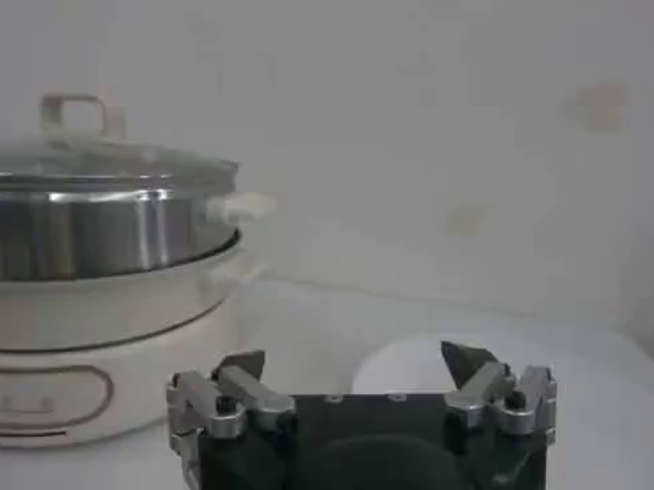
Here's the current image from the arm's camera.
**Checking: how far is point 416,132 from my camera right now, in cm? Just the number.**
65.1

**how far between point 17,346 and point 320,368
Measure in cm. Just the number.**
28.9

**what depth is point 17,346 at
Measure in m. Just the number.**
0.316

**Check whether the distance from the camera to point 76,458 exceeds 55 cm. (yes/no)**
no

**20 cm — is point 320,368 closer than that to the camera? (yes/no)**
no

